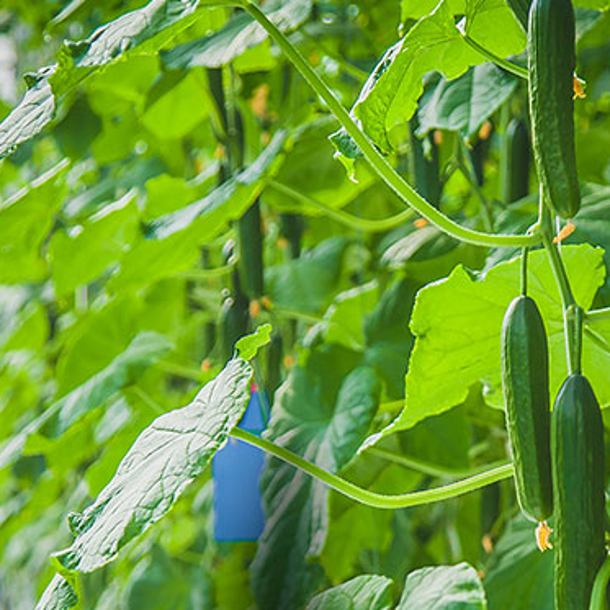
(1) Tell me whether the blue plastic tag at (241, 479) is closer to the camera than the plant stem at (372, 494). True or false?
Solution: False.
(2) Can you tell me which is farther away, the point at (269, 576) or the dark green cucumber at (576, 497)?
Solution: The point at (269, 576).
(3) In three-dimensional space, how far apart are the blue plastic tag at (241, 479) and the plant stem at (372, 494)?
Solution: 0.59 meters.
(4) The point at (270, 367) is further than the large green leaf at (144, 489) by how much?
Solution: 0.86 meters.
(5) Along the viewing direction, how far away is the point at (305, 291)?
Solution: 2.08 meters.
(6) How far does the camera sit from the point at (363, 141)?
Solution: 1.24 meters.
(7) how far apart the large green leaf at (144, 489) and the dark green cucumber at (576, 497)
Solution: 0.28 meters.
